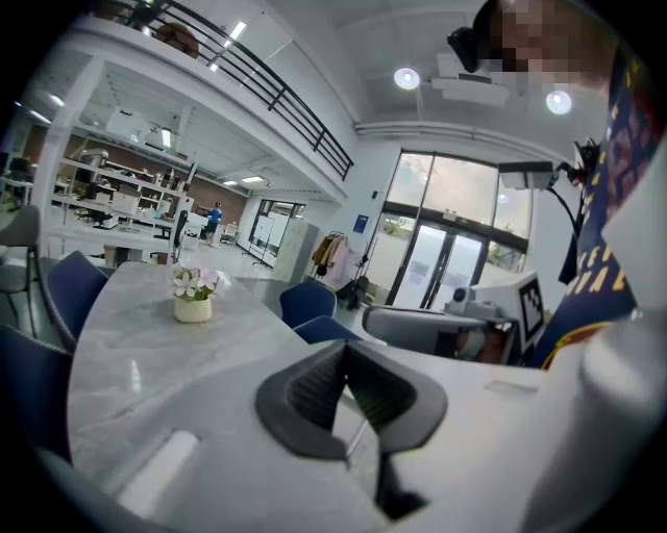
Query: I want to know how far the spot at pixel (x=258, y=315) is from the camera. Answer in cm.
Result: Seen from the camera, the spot at pixel (x=258, y=315) lies at a depth of 60.9 centimetres.
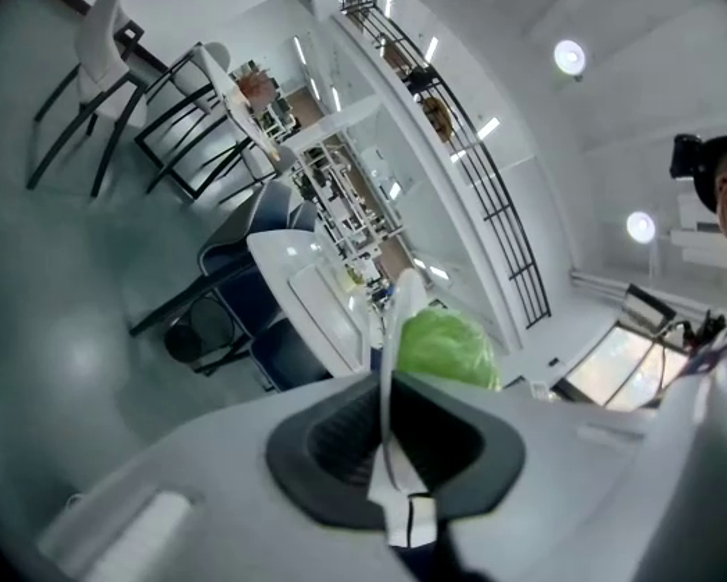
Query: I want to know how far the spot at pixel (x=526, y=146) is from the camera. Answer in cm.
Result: Seen from the camera, the spot at pixel (x=526, y=146) lies at a depth of 305.9 centimetres.
